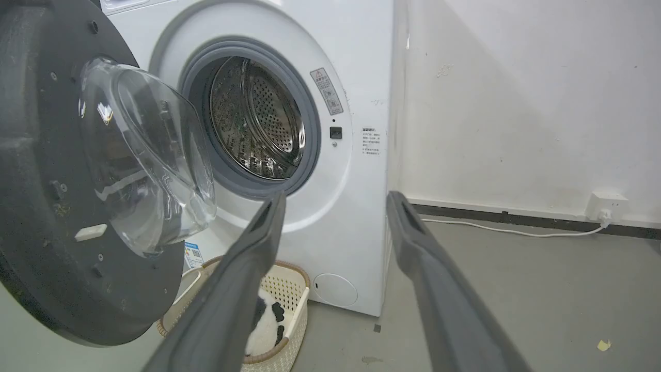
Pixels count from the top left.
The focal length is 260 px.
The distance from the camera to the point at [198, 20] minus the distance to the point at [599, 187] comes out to -34 centimeters.
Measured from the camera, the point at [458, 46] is 77 centimeters away.
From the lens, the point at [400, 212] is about 10 centimeters away.
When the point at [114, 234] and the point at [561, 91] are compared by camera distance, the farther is the point at [561, 91].
